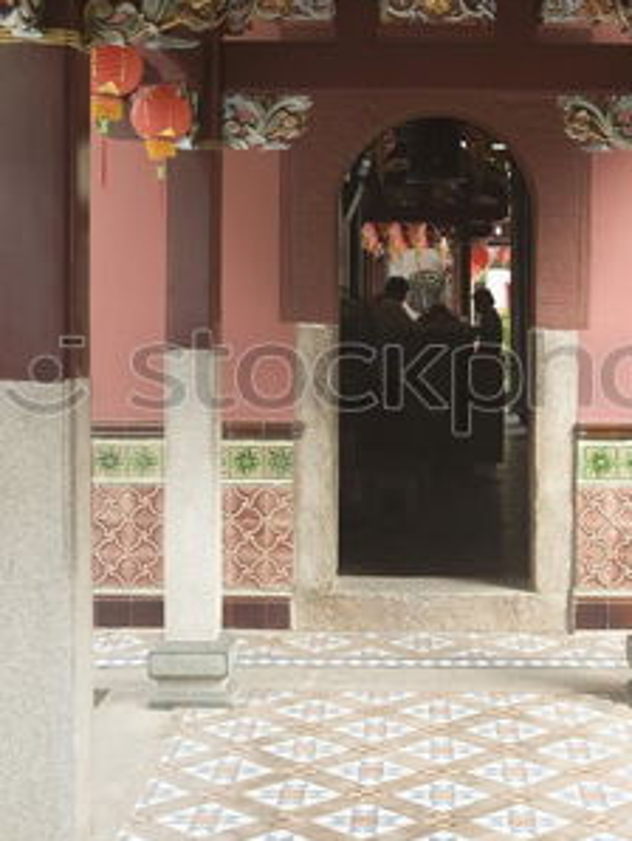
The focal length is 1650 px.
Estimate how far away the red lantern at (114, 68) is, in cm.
664.8
